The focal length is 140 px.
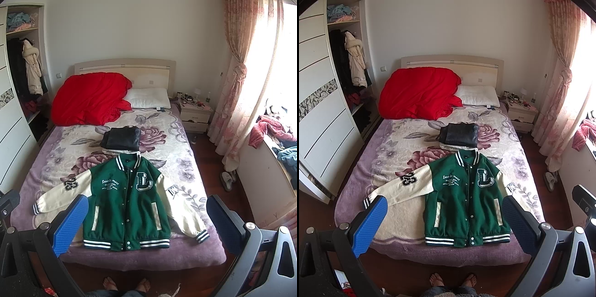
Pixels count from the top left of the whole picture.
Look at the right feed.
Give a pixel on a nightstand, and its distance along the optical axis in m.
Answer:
(522, 114), 1.965 m

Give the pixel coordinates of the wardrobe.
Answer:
(312,118)

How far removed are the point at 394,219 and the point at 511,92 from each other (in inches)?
93.93

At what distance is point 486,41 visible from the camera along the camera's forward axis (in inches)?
60.61

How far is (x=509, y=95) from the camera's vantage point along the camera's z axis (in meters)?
2.041

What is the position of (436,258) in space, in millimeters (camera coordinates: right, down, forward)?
(-55, 582, 574)

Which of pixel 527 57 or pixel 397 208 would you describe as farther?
pixel 527 57

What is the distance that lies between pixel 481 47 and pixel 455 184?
1.917m

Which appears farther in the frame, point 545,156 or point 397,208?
point 545,156

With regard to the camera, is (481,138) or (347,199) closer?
(347,199)

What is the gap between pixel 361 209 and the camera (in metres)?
0.701

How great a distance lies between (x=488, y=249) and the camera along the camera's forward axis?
63.2 cm

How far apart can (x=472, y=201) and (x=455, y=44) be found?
1.998 metres

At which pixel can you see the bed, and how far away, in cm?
[388, 145], 109.6 cm

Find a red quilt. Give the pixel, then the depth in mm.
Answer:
(417, 96), 1371 mm

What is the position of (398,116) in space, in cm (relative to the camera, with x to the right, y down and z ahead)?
(-50.1, -33.8, 136.4)

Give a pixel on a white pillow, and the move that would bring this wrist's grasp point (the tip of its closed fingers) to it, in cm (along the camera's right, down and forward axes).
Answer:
[478,96], offset (37.1, -67.0, 145.0)

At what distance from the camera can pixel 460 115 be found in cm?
142.5

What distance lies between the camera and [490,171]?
92.9cm

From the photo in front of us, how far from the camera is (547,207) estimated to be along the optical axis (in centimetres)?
126.6

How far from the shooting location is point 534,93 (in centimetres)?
196.8

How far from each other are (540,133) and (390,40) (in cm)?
273.1
